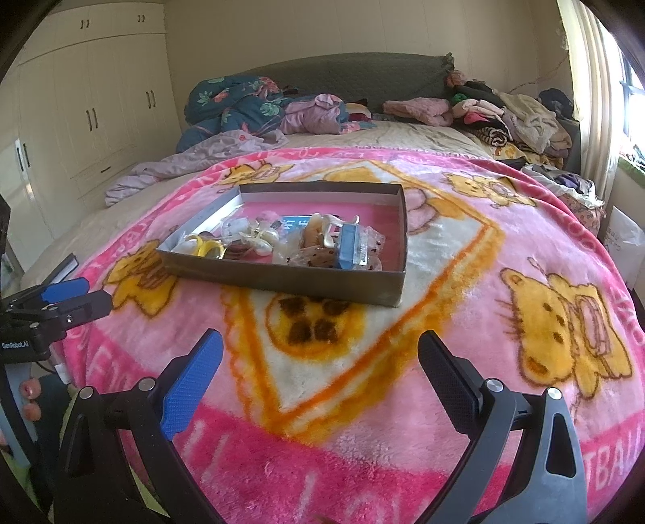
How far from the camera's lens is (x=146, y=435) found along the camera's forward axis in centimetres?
4.2

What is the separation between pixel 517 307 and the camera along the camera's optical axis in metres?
0.188

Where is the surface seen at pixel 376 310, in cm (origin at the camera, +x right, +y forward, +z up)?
(5.2, 22.2, -4.3)

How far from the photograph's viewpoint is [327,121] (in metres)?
1.113

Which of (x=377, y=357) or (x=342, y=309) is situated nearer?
(x=377, y=357)

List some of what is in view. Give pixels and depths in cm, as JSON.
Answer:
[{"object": "jewelry", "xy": [268, 237], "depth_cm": 29.5}, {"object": "shallow box", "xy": [282, 278], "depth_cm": 23.4}]

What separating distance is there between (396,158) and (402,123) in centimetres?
101.4

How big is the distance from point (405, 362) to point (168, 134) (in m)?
3.133

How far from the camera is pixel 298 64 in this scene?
5.331 feet

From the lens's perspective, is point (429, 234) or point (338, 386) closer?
point (338, 386)

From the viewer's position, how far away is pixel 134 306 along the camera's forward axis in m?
0.253

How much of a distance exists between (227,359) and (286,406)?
0.070 meters

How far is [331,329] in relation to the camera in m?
0.213

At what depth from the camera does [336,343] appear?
20.3cm

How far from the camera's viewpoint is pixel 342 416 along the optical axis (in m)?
0.153

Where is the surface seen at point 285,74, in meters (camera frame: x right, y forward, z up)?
(-0.306, 1.686, 1.664)

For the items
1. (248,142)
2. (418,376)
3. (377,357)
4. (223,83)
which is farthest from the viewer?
(223,83)

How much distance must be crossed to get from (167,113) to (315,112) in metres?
2.168
